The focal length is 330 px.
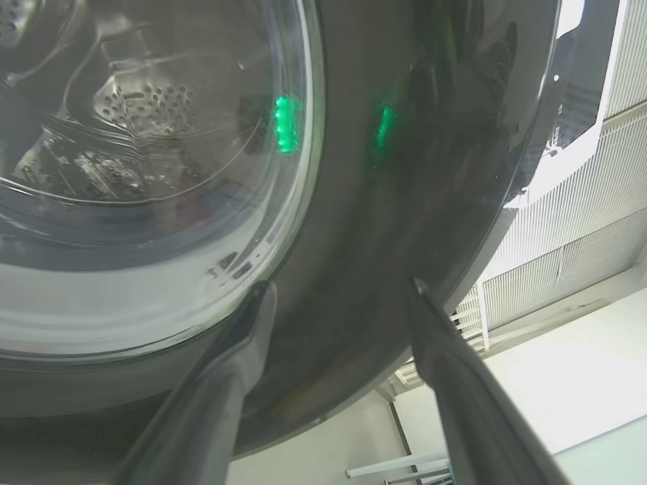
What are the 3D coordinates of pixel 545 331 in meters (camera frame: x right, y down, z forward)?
(1.560, 0.626, 2.226)

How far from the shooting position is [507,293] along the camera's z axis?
7.044 feet

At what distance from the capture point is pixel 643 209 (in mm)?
1818

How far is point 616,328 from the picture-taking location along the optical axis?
6.597 ft

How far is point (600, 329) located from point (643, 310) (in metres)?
0.304

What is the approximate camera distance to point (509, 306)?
2274 millimetres

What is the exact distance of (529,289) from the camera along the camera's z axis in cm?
217.8

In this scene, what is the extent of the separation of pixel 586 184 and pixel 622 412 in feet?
4.363

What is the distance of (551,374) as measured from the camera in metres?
2.038

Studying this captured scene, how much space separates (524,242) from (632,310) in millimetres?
1029

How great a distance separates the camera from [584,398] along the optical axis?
1875mm

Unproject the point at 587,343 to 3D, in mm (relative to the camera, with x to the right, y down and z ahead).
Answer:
(1722, 666, 2038)

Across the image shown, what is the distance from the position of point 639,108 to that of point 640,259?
1339 millimetres

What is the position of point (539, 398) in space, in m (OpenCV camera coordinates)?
(1.356, 0.983, 1.987)

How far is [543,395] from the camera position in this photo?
198.6cm

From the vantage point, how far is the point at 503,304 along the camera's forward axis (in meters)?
2.236
